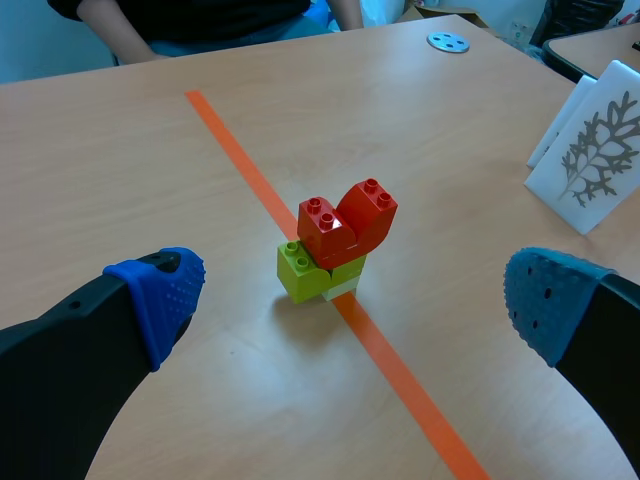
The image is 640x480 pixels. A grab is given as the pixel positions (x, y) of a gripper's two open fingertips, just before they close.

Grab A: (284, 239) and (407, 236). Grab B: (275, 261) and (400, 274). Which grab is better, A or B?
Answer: A

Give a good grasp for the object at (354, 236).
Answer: [[285, 221], [401, 241]]

